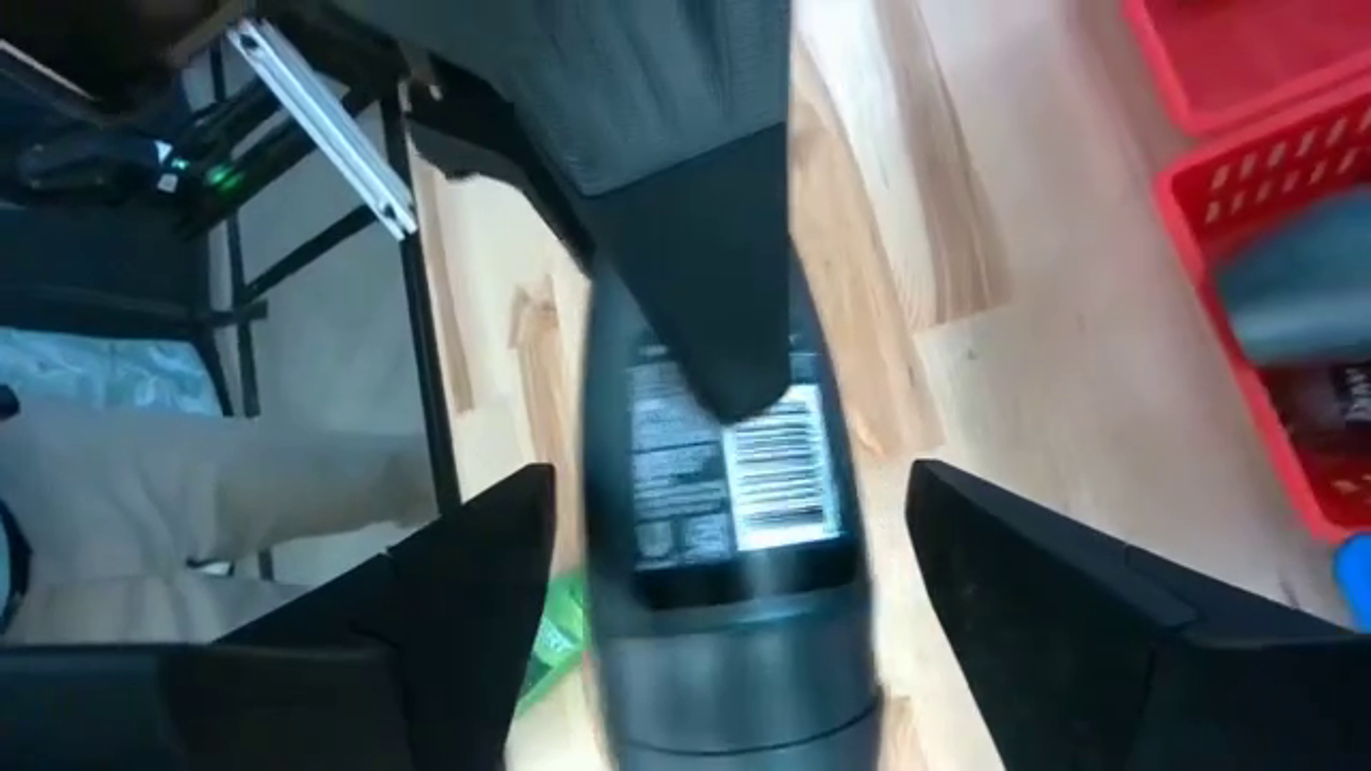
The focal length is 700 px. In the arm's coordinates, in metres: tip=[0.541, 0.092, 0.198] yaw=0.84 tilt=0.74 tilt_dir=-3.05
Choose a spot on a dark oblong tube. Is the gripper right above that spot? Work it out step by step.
Dark oblong tube: at (729, 463)
Spot straight below the gripper: (747, 500)
Offset right in the picture ≈ 0.006 m (measured parallel to the ground, though from here the point appears left of the landing spot)
Offset up in the picture ≈ 0.005 m
Picture right, in the arm's axes = (cos(yaw), sin(yaw)) = (cos(0.84), sin(0.84)) = (0.667, 0.745)
Picture up, in the arm's axes = (-sin(yaw), cos(yaw)) = (-0.745, 0.667)
Move = offset right × picture right + offset up × picture up = 0.006 × (0.667, 0.745) + 0.005 × (-0.745, 0.667) = (0.000, 0.008) m
Target = tip + move = (0.541, 0.092) + (0.000, 0.008) = (0.541, 0.100) m
Length of the move = √(0.000² + 0.008²) = 0.008 m
Lined up (within 0.02 m)? 0.008 < 0.02, so yes
